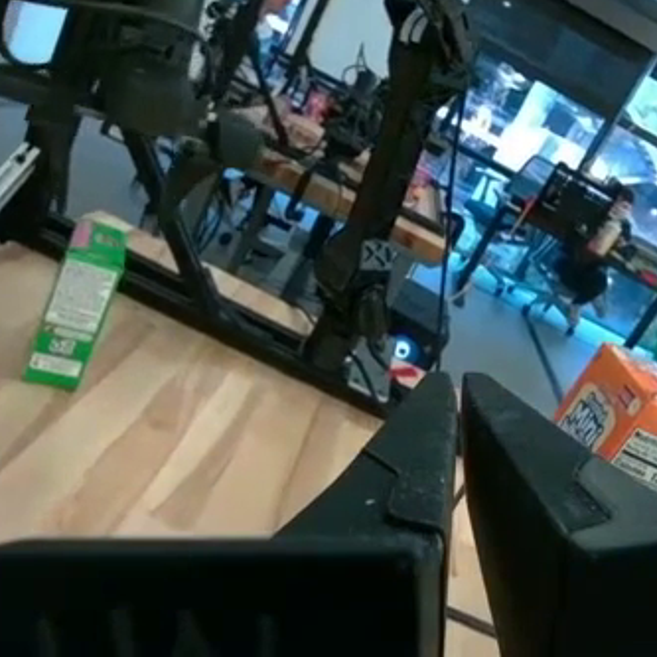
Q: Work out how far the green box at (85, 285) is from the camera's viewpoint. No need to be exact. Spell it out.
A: four hundred ninety millimetres
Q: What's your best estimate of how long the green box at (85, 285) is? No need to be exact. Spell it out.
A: one hundred thirty-seven millimetres
